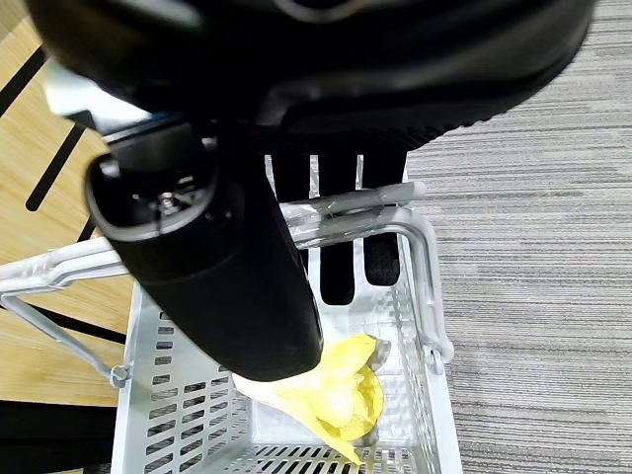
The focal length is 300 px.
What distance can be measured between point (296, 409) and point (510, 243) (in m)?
0.565

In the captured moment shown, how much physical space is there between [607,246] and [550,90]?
0.512 m

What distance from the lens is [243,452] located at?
14.00 inches

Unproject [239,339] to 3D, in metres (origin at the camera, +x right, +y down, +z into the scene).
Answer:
(-0.019, 0.024, 0.077)

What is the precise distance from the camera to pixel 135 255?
5.5 centimetres

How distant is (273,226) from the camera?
6.6 centimetres

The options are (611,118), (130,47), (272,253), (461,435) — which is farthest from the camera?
(611,118)

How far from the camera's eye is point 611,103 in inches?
30.55

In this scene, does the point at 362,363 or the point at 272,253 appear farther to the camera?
the point at 362,363

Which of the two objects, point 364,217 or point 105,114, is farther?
point 364,217

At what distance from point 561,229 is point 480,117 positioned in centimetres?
75.9

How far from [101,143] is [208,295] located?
61.5cm

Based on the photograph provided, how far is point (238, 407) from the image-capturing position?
376 mm

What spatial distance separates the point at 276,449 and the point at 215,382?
109 millimetres

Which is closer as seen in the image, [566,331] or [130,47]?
[130,47]

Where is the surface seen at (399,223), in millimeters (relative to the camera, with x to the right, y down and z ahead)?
(32, -8, 111)

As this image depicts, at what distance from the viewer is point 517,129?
0.789 metres

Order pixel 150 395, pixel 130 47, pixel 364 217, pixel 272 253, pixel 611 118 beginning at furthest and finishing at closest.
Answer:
1. pixel 611 118
2. pixel 150 395
3. pixel 364 217
4. pixel 272 253
5. pixel 130 47

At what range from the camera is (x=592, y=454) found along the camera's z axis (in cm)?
44.9

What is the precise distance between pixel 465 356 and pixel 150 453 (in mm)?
508

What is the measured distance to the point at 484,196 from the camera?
706 mm

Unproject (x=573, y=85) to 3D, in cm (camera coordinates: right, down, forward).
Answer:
(73.3, -45.5, 83.6)

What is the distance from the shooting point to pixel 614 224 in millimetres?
615
